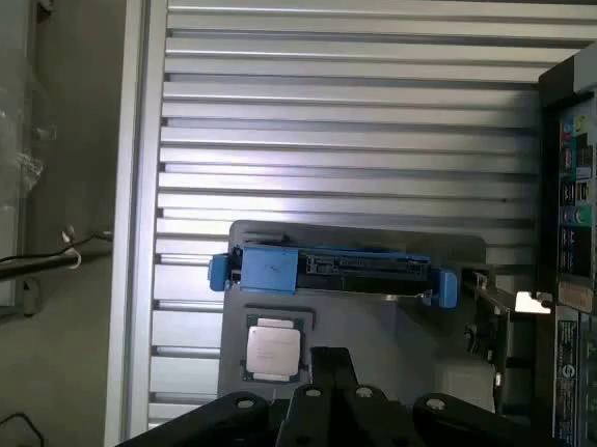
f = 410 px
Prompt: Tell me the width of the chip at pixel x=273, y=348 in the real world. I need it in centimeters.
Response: ~4.4 cm

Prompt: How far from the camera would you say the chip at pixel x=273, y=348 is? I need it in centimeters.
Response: ~32.2 cm

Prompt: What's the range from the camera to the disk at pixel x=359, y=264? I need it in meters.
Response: ~0.192 m

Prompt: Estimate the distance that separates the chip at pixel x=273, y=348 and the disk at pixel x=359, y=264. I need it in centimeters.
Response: ~16.3 cm

